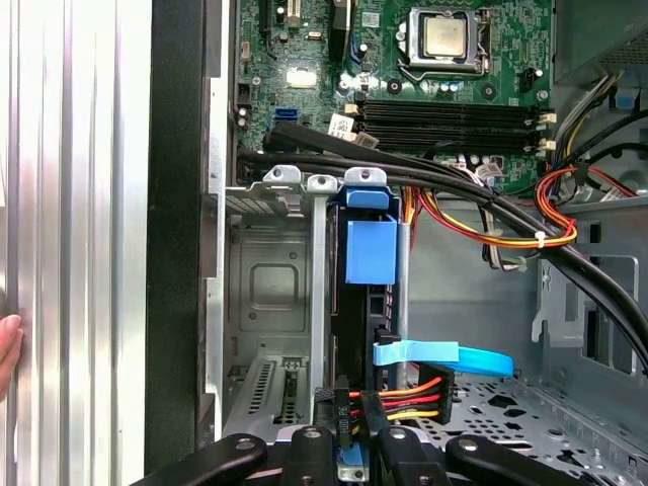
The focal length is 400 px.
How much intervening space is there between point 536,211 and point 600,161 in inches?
3.23

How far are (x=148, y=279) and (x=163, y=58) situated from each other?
0.080 metres

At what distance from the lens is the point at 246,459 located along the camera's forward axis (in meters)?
0.097

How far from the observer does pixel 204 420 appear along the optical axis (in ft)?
0.495

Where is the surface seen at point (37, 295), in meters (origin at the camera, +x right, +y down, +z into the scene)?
(-0.224, 0.037, 0.310)

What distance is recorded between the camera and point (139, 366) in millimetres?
315

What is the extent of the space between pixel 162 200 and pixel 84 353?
23.7 cm

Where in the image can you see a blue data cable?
(446, 356)

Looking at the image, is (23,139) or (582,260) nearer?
(582,260)

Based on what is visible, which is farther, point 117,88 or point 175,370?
point 117,88

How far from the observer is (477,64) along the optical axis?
30.8 cm

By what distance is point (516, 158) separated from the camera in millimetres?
314

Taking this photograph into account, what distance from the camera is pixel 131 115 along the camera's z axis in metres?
0.313

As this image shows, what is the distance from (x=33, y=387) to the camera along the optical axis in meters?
0.312

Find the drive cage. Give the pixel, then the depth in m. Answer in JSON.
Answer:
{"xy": [268, 294], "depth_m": 0.317}

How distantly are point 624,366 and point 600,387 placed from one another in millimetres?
58

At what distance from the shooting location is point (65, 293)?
12.27 inches

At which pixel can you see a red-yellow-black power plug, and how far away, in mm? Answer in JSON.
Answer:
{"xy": [405, 397], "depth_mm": 164}

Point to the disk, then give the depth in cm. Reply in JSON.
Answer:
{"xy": [362, 304], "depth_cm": 17.0}

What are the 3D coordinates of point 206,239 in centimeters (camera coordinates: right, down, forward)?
(-4.5, -0.3, 15.1)

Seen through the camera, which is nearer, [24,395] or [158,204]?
[158,204]
